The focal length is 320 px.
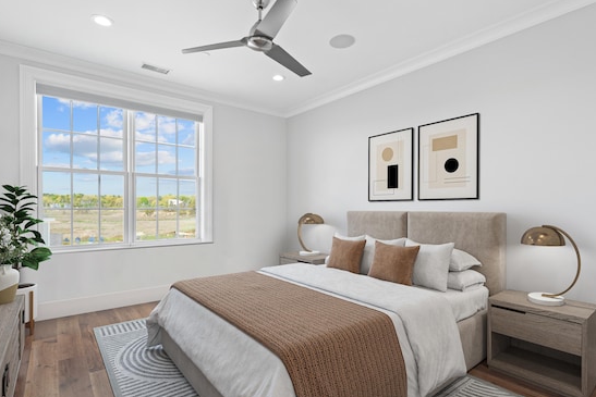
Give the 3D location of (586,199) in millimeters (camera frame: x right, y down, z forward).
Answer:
(2164, 11, 2433)

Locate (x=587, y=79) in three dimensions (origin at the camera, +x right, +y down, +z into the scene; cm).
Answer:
(217, -89, 246)

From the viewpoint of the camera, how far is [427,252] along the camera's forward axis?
2.81m

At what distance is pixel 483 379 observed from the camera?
232cm

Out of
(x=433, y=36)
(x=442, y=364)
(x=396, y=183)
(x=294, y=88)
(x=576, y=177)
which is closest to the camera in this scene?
(x=442, y=364)

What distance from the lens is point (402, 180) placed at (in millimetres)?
3715

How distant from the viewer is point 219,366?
5.75 ft

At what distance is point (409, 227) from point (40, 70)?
14.0 ft

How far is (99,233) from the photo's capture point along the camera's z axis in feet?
12.9

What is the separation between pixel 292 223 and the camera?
17.7ft

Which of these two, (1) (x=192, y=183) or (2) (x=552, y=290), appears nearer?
(2) (x=552, y=290)

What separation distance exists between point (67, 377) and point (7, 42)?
10.5 feet

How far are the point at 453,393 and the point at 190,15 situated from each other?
349 centimetres

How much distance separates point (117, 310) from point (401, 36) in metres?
4.26

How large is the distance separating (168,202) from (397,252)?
312 centimetres

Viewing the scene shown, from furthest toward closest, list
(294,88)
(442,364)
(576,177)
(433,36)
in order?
1. (294,88)
2. (433,36)
3. (576,177)
4. (442,364)

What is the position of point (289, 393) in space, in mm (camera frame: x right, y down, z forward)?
(-38, 853, 1386)

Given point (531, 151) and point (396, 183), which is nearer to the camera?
point (531, 151)

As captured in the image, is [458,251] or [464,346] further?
[458,251]

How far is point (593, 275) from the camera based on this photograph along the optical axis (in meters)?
2.39

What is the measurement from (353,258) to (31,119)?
3641 millimetres

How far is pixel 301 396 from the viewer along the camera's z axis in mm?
1392

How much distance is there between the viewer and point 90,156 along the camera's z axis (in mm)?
3894
